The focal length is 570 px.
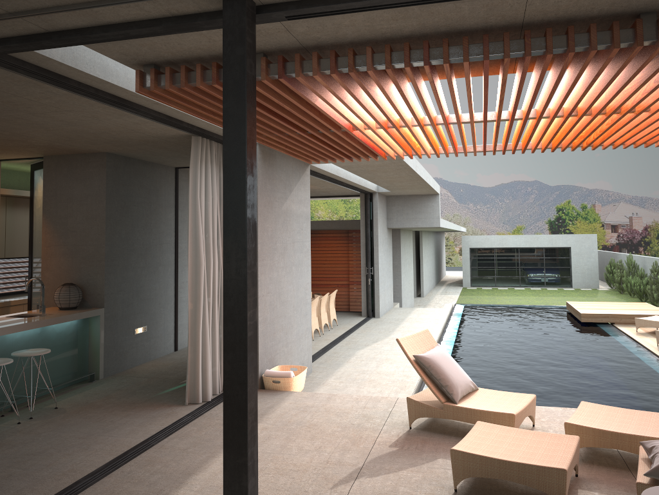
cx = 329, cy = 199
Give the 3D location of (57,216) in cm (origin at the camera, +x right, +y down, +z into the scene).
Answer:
(-368, 23, 770)

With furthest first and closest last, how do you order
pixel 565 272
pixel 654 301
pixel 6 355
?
1. pixel 565 272
2. pixel 654 301
3. pixel 6 355

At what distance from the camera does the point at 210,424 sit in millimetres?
5543

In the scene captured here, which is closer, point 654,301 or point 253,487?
point 253,487

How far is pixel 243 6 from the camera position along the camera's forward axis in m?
2.72

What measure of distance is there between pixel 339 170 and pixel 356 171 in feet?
2.99

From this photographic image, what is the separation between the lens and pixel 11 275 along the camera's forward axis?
948 centimetres

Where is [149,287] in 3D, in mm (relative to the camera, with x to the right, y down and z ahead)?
(-2671, 1297, 8446)

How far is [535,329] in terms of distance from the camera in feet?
41.5

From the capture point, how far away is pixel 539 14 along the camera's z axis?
3035mm

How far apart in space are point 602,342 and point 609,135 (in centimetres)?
681

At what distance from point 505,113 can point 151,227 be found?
563 centimetres

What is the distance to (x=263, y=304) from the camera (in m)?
7.03

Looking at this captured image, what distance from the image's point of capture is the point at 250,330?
8.69 feet

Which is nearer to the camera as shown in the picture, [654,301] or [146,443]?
[146,443]

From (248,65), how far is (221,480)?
3.17 m

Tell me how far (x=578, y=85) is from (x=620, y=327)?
10.5m

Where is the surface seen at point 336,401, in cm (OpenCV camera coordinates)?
(7, 222, 627)

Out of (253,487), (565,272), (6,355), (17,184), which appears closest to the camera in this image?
(253,487)

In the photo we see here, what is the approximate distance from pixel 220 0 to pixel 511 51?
1.62m

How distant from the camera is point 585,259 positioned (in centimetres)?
2933

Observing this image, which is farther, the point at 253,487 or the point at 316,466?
the point at 316,466

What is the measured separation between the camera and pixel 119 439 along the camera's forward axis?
16.7 ft
